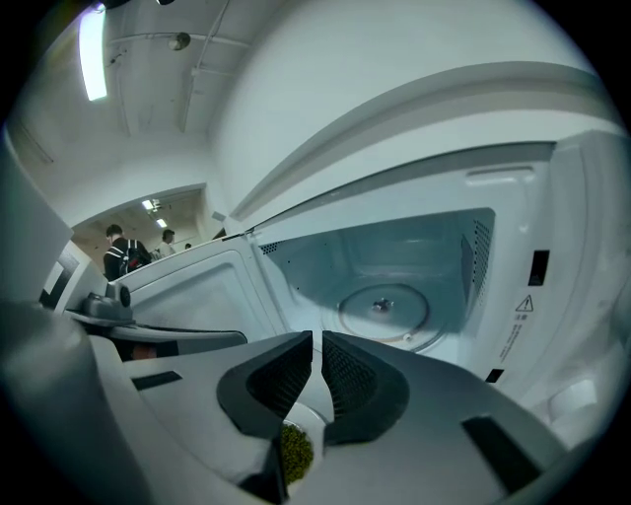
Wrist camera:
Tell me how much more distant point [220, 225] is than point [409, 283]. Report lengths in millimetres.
2321

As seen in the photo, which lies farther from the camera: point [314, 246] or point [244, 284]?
point [314, 246]

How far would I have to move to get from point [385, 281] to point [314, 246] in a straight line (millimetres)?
202

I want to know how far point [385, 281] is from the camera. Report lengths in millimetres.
356

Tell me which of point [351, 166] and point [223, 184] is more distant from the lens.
point [223, 184]

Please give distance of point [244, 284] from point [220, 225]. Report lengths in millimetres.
3038

